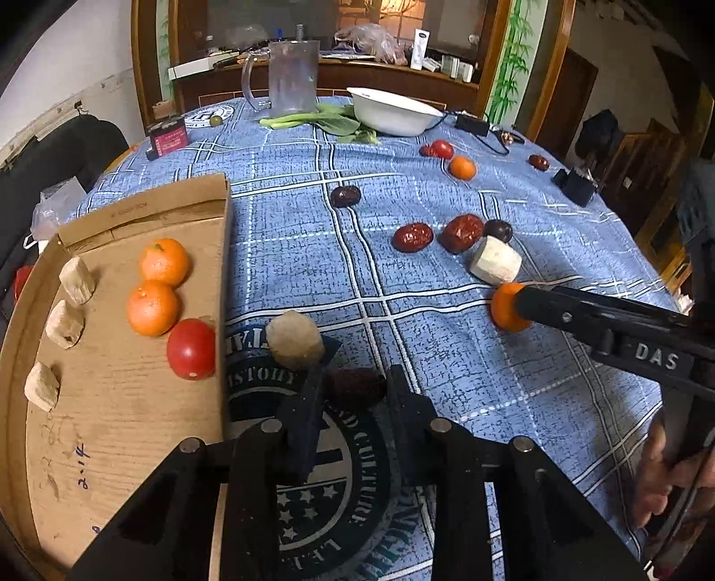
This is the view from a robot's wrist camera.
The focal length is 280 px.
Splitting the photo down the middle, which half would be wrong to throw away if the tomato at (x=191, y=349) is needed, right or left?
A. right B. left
B.
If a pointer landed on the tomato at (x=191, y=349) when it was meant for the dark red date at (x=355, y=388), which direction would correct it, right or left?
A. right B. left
A.
